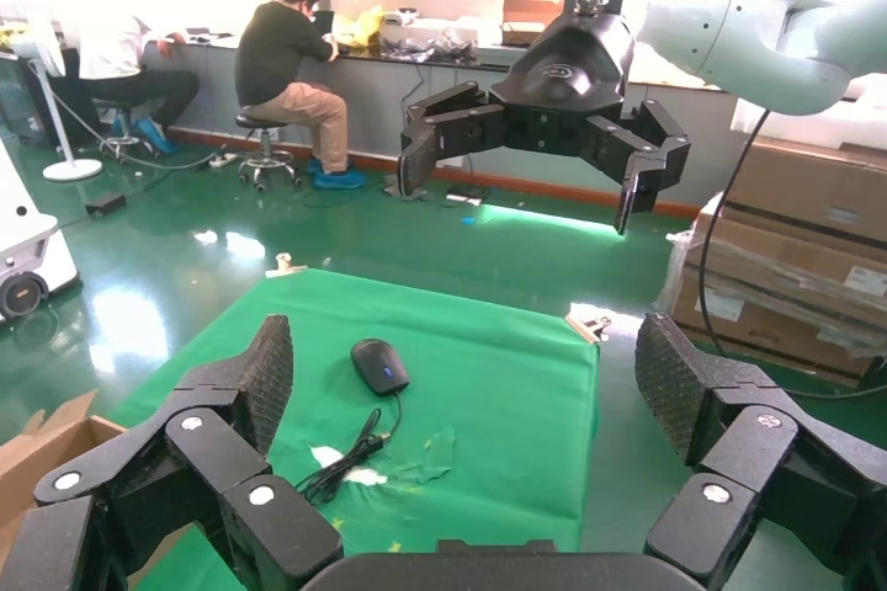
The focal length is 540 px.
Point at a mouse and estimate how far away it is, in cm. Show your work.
Pixel: (381, 365)
Edge pixels: (361, 377), (398, 355)
Size in the image = √((398 − 361)² + (377 − 355)²) = 43 px
Actual size ≈ 5.7 cm
Distance from the camera = focal length × actual size / size in the image = 540 × 5.7 / 43 = 71.6 cm
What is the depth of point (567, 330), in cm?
82.1
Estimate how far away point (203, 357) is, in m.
0.737
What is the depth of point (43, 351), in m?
1.848
